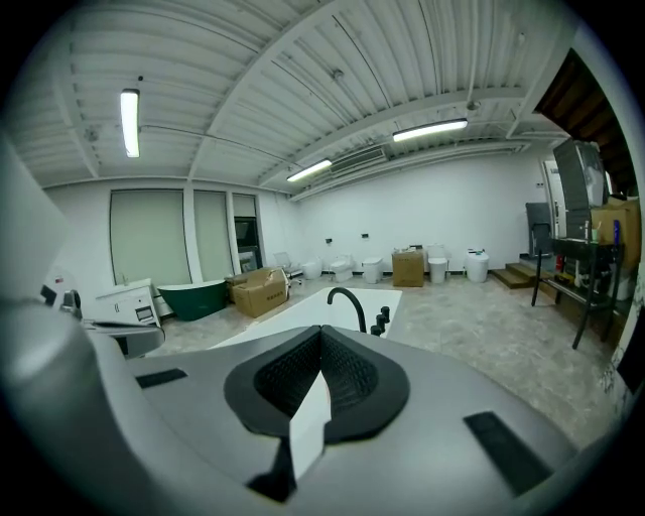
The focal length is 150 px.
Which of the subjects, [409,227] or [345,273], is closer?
[409,227]

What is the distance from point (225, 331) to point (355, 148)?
12.790 feet

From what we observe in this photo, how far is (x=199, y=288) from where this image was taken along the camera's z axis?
2.094m

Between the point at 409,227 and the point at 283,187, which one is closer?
the point at 409,227

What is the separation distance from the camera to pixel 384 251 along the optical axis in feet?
11.583

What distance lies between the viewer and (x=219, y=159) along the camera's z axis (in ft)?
7.401

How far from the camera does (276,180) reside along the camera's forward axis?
3.737m

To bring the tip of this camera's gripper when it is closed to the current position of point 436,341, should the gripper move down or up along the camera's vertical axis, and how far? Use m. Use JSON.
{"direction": "down", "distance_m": 0.723}

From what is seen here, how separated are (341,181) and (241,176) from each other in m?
2.406

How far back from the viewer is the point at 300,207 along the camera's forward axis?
4811mm

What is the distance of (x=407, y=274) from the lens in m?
2.592

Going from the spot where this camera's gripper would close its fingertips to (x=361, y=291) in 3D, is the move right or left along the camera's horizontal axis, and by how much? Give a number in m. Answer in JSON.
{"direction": "right", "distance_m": 0.334}

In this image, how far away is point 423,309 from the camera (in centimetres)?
169.5

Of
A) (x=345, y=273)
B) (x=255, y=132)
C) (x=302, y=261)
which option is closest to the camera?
(x=255, y=132)

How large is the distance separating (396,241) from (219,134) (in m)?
3.950

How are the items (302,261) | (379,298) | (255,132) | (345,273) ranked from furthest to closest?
(302,261) → (345,273) → (255,132) → (379,298)

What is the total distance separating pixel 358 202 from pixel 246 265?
10.912ft

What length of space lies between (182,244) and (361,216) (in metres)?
4.122

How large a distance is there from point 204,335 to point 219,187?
306.3cm

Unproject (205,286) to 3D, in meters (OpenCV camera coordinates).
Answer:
(-2.022, 0.516, 2.200)

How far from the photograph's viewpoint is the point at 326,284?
11.766ft

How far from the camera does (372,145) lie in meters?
2.341

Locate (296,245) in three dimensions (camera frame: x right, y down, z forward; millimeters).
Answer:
(-836, -354, 4740)

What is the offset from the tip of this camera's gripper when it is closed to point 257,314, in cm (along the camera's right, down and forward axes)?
(-99.4, 83.5, 202.2)

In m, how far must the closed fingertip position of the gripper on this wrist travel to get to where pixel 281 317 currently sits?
0.998

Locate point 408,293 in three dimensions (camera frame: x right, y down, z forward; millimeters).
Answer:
(1409, 614, 2289)

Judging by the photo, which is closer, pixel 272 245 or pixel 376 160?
pixel 376 160
